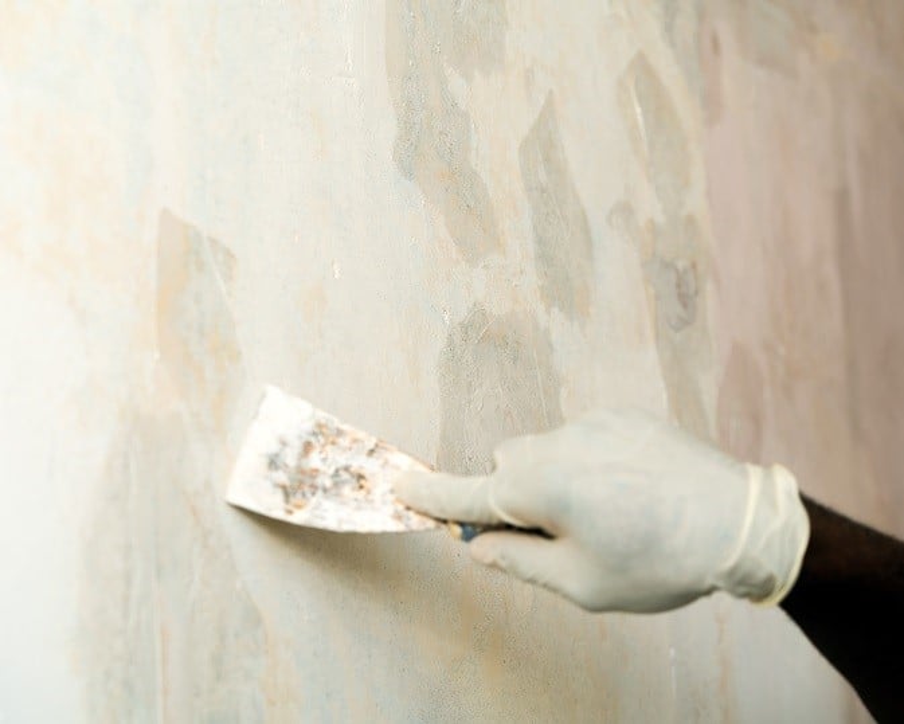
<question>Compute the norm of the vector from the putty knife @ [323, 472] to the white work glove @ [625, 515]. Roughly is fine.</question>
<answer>~6 inches</answer>
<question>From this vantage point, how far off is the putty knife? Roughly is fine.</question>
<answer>~33 inches</answer>
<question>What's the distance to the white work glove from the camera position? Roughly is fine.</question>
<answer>~31 inches</answer>
